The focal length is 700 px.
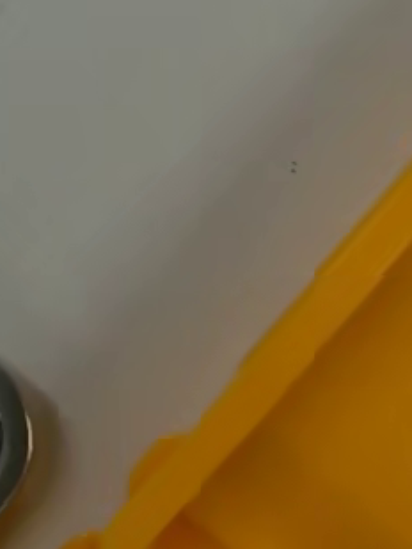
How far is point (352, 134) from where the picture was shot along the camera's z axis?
30.5 cm

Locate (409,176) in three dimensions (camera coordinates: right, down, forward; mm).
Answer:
(68, -33, 240)

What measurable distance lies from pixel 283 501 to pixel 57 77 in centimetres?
21.0

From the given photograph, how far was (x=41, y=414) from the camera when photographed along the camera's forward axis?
0.307m

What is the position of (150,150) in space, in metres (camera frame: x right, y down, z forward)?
(-0.024, -0.054, 0.302)

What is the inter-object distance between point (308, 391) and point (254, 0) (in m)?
0.170

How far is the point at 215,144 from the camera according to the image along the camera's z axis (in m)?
0.303

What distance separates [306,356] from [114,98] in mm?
139

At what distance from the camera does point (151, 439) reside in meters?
0.311

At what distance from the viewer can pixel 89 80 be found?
298 millimetres

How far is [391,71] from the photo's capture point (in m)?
0.304

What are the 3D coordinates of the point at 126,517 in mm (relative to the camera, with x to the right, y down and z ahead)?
(-28, 85, 244)

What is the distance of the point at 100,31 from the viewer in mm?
297

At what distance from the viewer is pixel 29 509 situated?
310 millimetres

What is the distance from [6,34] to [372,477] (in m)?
0.250

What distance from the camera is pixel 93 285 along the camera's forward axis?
12.00 inches

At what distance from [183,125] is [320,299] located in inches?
4.20

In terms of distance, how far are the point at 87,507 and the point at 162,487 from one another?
0.276ft
